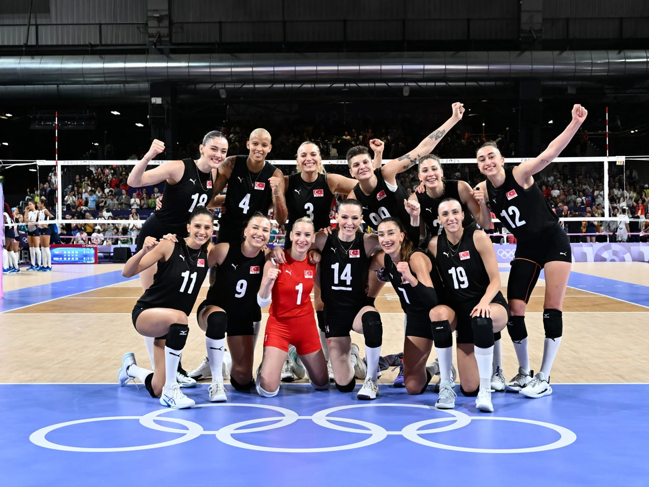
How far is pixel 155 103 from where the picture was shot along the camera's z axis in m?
19.4

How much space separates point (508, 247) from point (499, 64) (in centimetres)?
525

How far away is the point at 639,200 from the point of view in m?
21.0

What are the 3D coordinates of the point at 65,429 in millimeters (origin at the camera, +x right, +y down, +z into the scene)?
(-1511, 1085, 3689)

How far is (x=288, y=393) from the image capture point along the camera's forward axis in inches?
182

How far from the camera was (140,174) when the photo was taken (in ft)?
15.7

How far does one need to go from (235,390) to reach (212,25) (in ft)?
59.0

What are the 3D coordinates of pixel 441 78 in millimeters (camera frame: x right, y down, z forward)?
(3417, -4820, 18389)

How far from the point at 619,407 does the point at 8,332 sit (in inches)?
248

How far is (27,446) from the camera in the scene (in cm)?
336

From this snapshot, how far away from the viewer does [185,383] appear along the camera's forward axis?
4.84 metres

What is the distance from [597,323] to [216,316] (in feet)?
17.0

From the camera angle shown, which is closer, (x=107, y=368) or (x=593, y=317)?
(x=107, y=368)

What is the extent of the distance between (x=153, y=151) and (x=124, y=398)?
1.77 m

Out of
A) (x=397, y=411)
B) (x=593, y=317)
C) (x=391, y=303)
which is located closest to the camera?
(x=397, y=411)

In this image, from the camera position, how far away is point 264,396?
4.50m

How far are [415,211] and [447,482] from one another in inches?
92.9

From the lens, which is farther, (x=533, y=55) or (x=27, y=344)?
(x=533, y=55)

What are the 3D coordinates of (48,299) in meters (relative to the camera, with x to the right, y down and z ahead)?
(-4.56, 0.93, 10.48)

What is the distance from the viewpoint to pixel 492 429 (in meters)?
3.64

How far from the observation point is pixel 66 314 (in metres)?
8.70

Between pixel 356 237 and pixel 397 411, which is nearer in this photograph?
pixel 397 411

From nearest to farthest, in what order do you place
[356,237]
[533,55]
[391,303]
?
[356,237]
[391,303]
[533,55]
